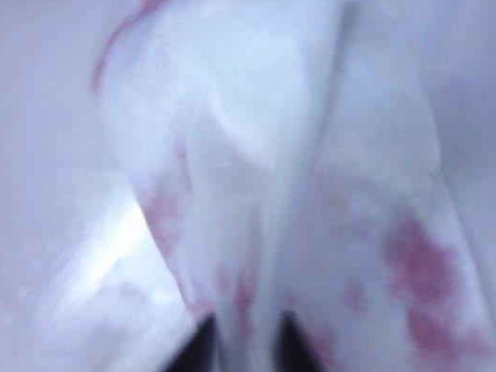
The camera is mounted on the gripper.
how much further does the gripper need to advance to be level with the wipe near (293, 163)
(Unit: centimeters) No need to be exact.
6 cm
